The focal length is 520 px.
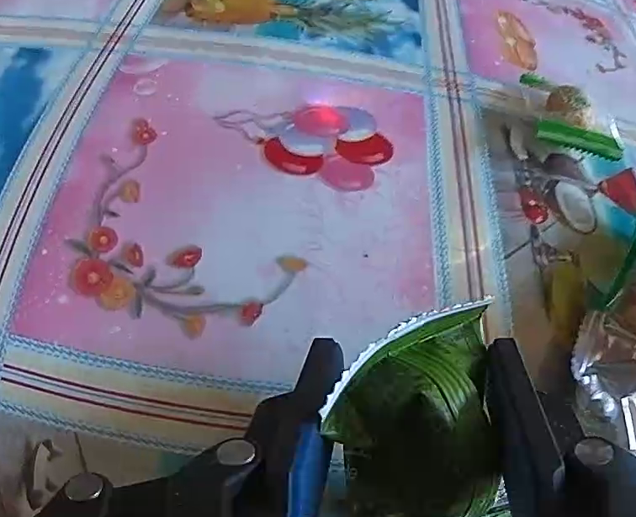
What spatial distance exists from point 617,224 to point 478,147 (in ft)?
0.22

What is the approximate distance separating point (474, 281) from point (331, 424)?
84 mm

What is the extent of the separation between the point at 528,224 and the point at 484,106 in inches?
2.43

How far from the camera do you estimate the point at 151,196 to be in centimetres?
16.1

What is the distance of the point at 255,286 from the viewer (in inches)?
5.92

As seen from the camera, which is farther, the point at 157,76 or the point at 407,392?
the point at 157,76

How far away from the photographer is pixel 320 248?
16.0 cm

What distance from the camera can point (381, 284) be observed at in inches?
6.14

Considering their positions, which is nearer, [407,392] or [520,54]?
[407,392]

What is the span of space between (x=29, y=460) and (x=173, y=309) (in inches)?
2.41

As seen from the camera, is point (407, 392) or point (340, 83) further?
point (340, 83)

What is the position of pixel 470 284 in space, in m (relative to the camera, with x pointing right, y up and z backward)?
(0.048, -0.009, -0.160)

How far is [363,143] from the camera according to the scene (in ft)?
0.60

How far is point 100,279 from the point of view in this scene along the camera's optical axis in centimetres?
14.4

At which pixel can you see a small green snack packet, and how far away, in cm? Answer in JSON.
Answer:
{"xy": [418, 443], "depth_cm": 9.7}

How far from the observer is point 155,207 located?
15.9cm

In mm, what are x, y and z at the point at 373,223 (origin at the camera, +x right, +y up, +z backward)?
(18, 11, -167)

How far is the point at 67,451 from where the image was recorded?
0.12 metres

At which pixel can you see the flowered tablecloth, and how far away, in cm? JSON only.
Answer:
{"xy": [216, 224], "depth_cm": 15.9}
